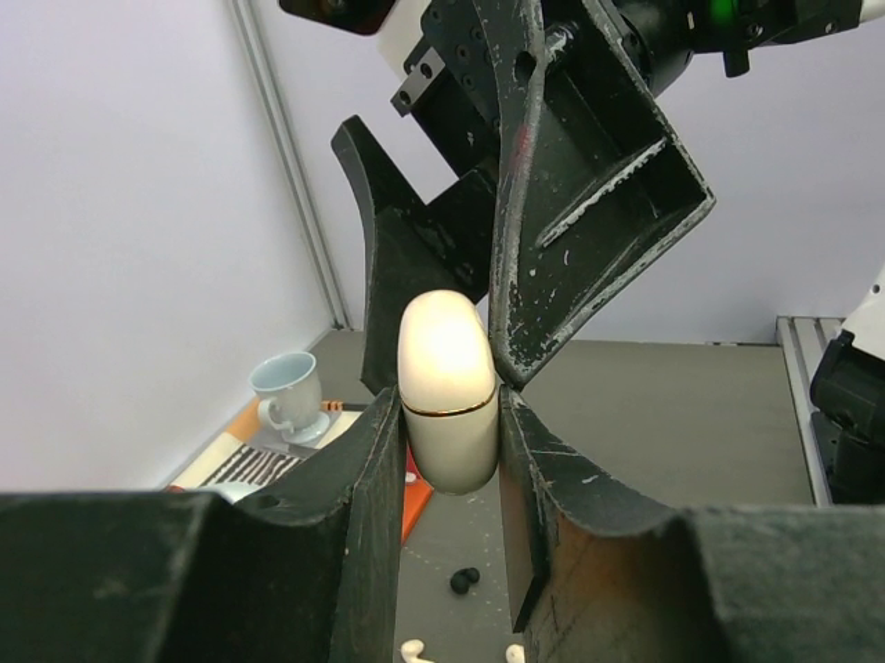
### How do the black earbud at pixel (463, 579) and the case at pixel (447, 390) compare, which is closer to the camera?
That's the case.

